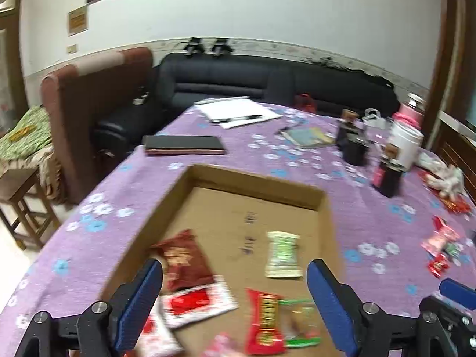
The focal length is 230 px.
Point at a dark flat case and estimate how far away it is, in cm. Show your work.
Location: (185, 145)
Endpoints: (143, 145), (224, 145)
Apparent size = 224 − 143 = 81 px
Actual size ≈ 15.7 cm
Distance from the camera = focal length × actual size / apparent size = 230 × 15.7 / 81 = 44.6 cm
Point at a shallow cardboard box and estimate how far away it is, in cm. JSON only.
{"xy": [201, 176], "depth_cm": 33.2}
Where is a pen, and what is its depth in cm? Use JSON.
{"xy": [254, 117], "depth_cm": 57.9}
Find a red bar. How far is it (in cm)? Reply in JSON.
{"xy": [264, 321], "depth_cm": 17.6}
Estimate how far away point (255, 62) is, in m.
1.31
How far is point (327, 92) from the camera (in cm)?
128.7
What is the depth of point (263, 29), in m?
1.29
